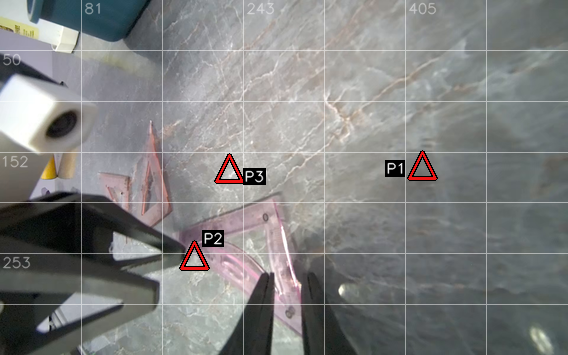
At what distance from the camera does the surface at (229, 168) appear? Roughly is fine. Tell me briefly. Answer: The depth is 5in.
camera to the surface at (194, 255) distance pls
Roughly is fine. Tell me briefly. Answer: I'd estimate 6in.
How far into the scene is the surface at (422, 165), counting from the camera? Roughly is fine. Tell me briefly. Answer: It's roughly 3in from the lens.
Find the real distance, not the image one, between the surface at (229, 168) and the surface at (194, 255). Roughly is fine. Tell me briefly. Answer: Just about 3in.
